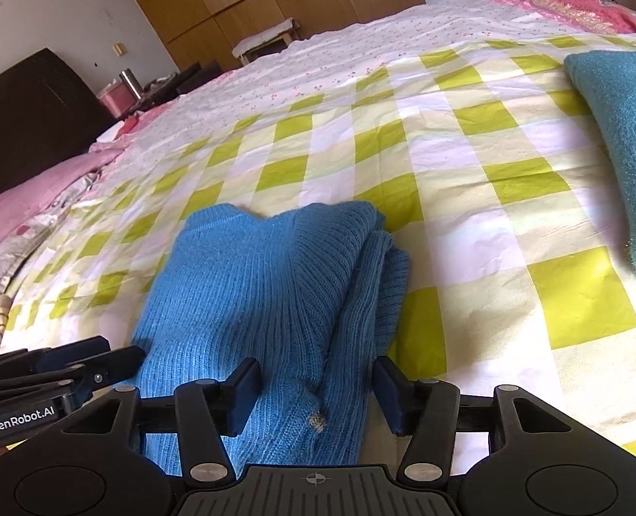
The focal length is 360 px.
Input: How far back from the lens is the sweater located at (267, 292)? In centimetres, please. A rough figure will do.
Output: 20 centimetres
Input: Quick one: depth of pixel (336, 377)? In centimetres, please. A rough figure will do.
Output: 15 centimetres
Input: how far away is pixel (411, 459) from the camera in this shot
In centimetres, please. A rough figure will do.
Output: 6 centimetres
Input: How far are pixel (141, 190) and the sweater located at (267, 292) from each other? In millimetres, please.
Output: 478 millimetres
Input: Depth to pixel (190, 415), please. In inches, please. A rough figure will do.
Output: 3 inches
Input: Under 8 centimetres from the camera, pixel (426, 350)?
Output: no
